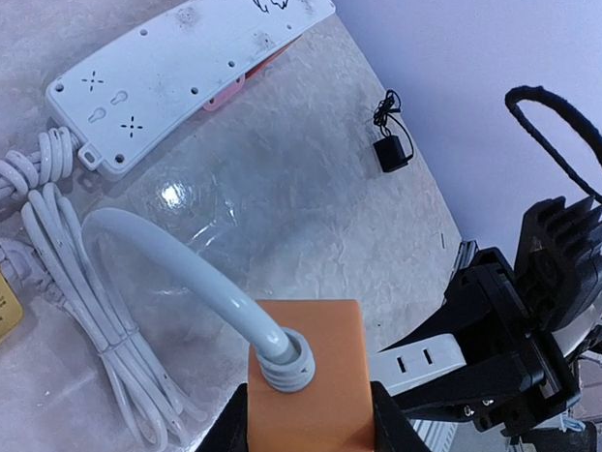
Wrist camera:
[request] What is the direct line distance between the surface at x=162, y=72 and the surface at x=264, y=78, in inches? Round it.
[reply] 7 in.
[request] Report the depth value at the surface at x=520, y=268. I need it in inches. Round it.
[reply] 5 in.
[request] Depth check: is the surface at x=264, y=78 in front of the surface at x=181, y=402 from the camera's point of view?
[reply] Nope.
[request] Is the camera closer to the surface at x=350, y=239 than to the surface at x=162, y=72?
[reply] Nope.
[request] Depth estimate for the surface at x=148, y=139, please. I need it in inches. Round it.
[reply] 8 in.
